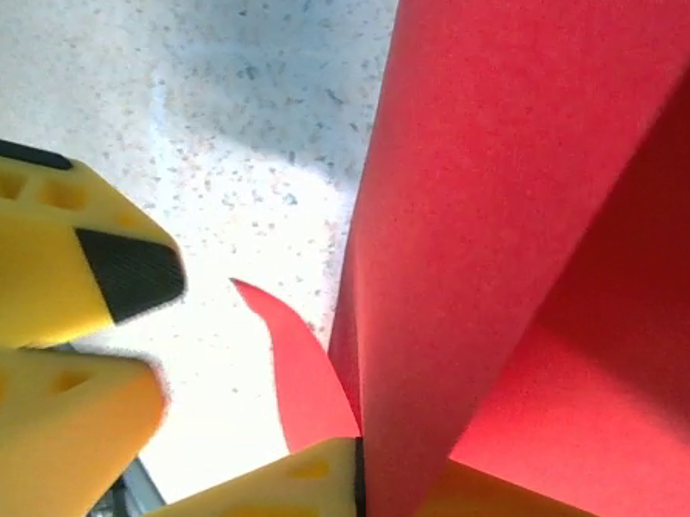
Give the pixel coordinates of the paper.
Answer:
(554, 179)

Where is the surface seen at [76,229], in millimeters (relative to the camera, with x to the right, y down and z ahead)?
(-57, -6, 129)

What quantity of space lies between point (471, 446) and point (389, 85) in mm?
72

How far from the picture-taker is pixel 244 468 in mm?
241

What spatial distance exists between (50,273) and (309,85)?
2.95 inches

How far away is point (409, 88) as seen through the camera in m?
0.10

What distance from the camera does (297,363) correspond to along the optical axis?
0.609 ft

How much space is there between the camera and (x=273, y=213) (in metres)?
0.18

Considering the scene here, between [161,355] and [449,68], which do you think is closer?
[449,68]

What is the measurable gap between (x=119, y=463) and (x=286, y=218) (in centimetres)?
8.4

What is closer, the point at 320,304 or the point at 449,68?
the point at 449,68

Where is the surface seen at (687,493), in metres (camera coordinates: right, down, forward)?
(0.052, 0.035, 0.090)

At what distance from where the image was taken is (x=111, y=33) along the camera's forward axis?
0.26 m

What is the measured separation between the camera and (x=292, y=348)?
18.7 cm

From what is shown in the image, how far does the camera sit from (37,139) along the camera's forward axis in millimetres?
417

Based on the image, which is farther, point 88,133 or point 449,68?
point 88,133

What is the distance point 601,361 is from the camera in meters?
0.10

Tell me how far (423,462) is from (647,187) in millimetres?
49
